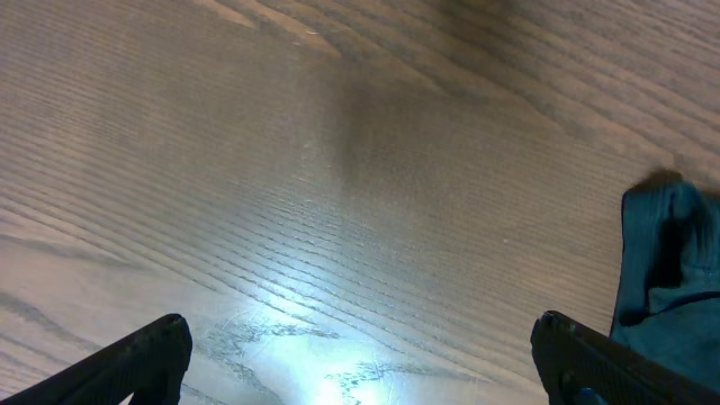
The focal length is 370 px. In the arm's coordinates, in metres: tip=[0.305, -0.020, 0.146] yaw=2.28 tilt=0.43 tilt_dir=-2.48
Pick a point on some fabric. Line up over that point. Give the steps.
Fabric: pixel (666, 322)
Where the gripper would land: (356, 246)
Gap right in the image ≈ 0.217 m
Gap up in the image ≈ -0.052 m
Image right, in the arm's axes = (cos(yaw), sin(yaw)) = (cos(2.28), sin(2.28)) = (-0.651, 0.759)
Image up, in the arm's axes = (-sin(yaw), cos(yaw)) = (-0.759, -0.651)
Move = gap right * image right + gap up * image up = 0.217 * (-0.651, 0.759) + (-0.052) * (-0.759, -0.651) = (-0.102, 0.199) m
Target = tip + move = (0.305, -0.020) + (-0.102, 0.199) = (0.203, 0.179) m
Length of the move = sqrt((-0.102)^2 + 0.199^2) = 0.224 m
Lined up to begin with (within 0.02 m)? 0.224 >= 0.02, so no
